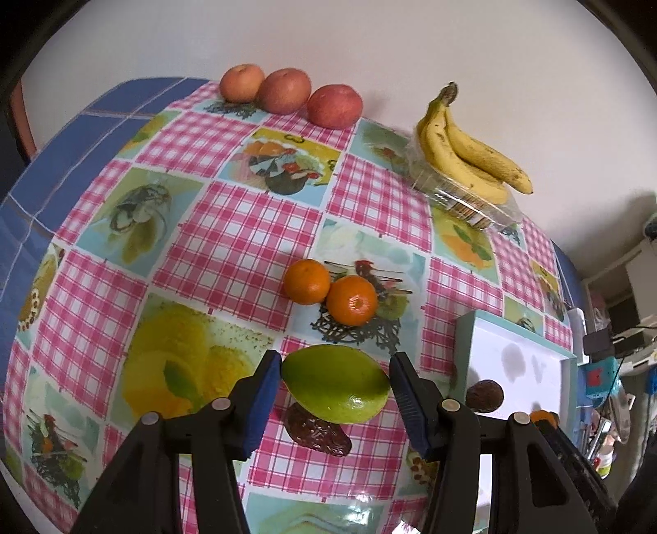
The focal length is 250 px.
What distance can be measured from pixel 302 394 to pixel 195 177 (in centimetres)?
23.8

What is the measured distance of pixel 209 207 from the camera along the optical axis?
21.0 centimetres

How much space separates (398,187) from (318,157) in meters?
0.108

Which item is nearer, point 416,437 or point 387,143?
point 416,437

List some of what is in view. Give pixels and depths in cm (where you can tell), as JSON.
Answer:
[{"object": "green fruit", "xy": [335, 384], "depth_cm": 9.3}, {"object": "clear plastic box", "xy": [464, 201]}, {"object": "dark brown fruit", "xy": [318, 433], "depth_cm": 14.3}]

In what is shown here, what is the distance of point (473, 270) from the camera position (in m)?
0.271

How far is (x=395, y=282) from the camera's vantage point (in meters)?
0.237

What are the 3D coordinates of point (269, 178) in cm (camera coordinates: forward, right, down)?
(23.8, -6.6, -11.5)

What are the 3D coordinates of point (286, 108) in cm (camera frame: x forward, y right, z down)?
(28.3, -6.5, -25.3)

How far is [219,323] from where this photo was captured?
178mm

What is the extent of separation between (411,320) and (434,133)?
213 mm

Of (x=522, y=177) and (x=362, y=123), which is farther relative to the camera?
(x=362, y=123)

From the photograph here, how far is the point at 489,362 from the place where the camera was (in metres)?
0.233

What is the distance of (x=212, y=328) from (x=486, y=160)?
37.3 centimetres

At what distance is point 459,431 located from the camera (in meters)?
0.056

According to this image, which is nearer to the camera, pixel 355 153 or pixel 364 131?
pixel 355 153

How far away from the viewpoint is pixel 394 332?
218mm

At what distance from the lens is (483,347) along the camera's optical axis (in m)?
0.238
